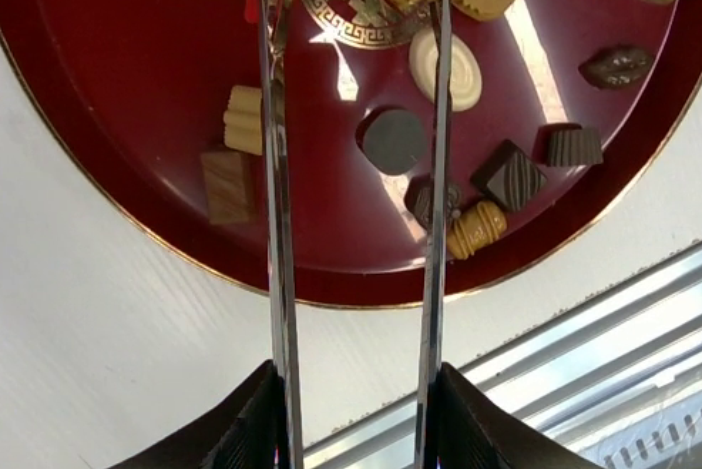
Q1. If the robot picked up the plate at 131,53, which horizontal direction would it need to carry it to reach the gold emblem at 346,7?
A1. right

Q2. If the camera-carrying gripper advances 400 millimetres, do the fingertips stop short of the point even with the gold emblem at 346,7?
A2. No

